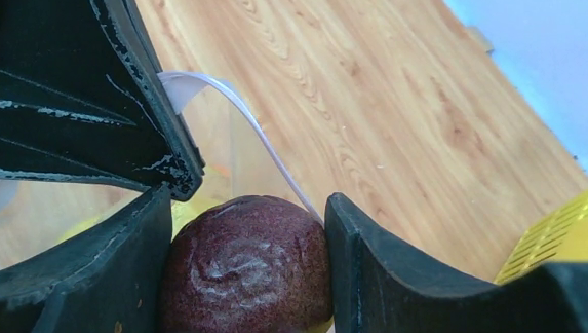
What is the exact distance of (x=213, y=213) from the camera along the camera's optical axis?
0.135 m

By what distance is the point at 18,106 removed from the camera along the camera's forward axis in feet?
0.348

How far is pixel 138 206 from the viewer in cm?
12.2

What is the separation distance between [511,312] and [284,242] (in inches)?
3.42

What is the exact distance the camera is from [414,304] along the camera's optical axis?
6.1 centimetres

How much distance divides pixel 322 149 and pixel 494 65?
0.348 metres

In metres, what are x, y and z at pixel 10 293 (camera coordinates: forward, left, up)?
(0.059, 0.039, -0.017)

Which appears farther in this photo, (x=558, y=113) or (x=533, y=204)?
(x=558, y=113)

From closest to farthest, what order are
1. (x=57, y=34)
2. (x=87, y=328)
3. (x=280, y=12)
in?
(x=87, y=328) < (x=57, y=34) < (x=280, y=12)

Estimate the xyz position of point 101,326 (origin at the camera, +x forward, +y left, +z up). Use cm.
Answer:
(8.5, 3.8, -3.1)

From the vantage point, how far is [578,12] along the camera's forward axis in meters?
0.596

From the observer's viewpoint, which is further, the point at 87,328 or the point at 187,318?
the point at 187,318

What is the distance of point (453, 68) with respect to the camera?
0.656 m

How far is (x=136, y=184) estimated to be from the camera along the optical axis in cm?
13.9

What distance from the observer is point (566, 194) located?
0.608 m

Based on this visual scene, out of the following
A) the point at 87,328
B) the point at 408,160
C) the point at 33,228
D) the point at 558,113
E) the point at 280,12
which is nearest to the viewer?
the point at 87,328

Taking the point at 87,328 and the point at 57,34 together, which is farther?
the point at 57,34

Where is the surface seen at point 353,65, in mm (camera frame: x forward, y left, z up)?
(599, -80, 138)

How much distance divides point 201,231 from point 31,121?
5.6cm

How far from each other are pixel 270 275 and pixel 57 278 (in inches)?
2.29

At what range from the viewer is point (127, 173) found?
0.136 meters

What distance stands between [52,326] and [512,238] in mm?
569

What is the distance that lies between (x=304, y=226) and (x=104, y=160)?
6.4 centimetres
